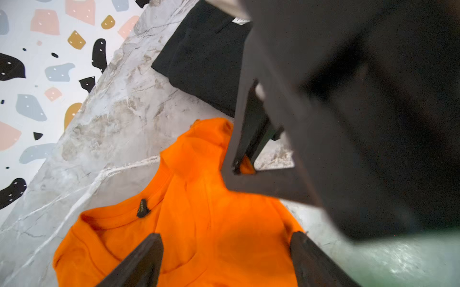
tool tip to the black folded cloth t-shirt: 20 centimeters
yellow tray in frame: no
